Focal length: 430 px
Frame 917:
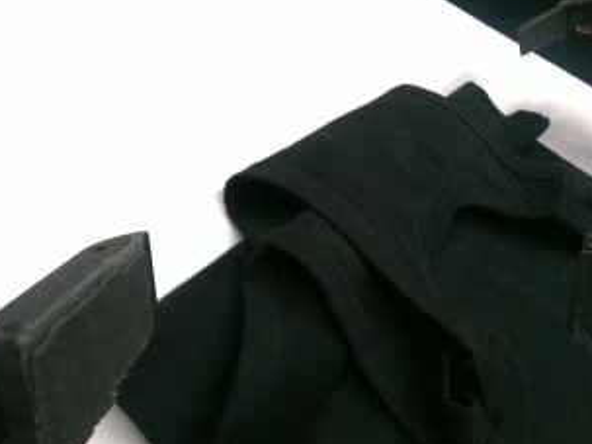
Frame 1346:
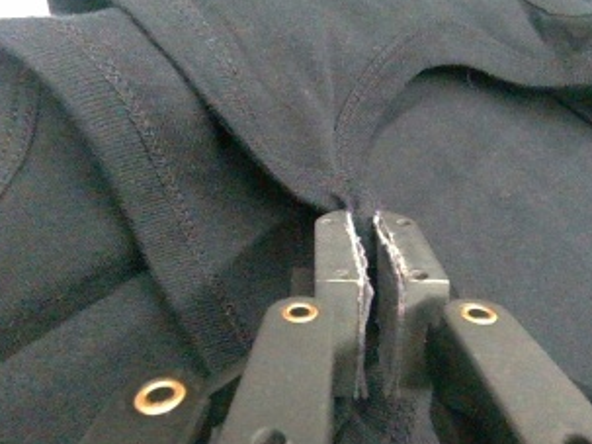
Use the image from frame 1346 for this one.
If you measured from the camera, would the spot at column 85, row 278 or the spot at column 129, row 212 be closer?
The spot at column 129, row 212
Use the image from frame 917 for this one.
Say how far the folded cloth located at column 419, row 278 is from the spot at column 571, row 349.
0.109 meters
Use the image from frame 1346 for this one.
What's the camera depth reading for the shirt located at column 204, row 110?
0.096 meters
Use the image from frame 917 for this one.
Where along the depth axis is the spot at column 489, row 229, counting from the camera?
0.269 meters
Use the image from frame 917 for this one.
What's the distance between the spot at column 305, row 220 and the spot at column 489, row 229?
0.148 meters
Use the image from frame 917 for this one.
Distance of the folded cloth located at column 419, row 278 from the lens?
0.198 meters
